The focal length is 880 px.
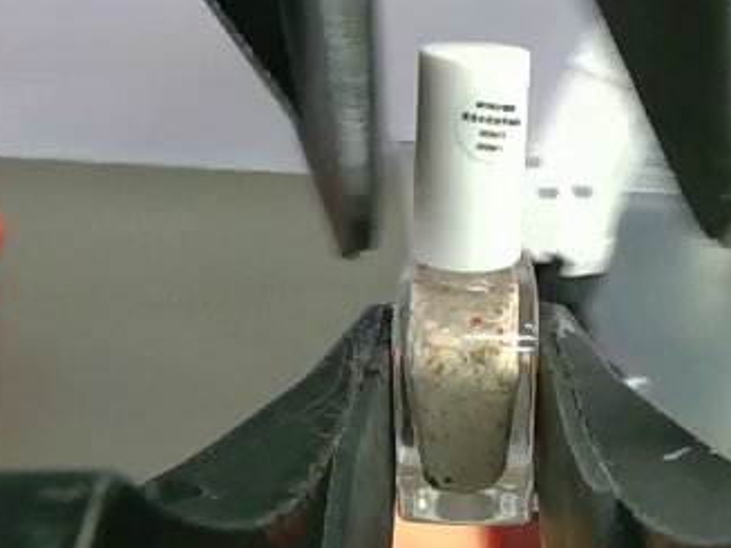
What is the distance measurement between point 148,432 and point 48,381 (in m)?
0.078

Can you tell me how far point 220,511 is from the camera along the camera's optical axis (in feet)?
0.229

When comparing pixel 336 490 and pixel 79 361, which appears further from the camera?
pixel 79 361

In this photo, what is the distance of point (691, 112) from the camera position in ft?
0.426

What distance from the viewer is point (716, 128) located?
4.85 inches

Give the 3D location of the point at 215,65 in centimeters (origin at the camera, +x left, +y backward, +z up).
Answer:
(12.7, -75.4, 17.8)

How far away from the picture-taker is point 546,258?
485 millimetres

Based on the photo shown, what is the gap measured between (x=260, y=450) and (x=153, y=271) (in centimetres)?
60.7

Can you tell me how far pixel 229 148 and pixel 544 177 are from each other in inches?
15.85

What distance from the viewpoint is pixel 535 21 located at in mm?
750

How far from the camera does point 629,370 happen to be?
648 millimetres

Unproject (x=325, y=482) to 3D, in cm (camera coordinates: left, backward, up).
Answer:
(0.3, -8.1, -1.9)

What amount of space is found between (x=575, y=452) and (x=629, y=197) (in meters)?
0.768

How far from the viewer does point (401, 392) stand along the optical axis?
12.4cm

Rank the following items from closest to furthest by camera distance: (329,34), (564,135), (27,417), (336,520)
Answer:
1. (336,520)
2. (329,34)
3. (564,135)
4. (27,417)

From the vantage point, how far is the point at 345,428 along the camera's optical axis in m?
0.096

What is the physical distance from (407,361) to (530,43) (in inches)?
27.34

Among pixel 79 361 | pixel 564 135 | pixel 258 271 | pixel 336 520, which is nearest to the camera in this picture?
pixel 336 520

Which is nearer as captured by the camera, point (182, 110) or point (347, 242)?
point (347, 242)

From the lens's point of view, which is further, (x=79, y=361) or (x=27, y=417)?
(x=79, y=361)

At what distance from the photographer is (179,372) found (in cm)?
61.0

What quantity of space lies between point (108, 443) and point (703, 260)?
19.98 inches

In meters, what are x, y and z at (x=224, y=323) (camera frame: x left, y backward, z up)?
(0.100, -0.647, -0.034)
